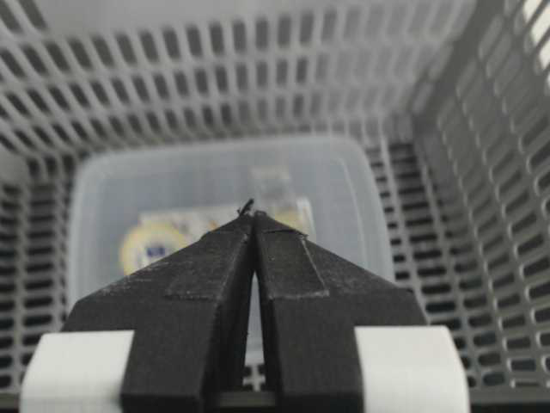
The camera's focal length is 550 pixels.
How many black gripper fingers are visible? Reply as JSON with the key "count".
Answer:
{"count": 2}
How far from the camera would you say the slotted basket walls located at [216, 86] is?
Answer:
About 17 inches.
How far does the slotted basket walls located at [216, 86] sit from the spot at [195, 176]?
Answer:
About 3 inches.
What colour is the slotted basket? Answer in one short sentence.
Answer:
The slotted basket is grey.
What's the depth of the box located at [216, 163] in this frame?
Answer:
About 16 inches.
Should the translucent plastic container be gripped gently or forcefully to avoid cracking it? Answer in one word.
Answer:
Gently
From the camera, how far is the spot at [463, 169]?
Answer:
About 17 inches.
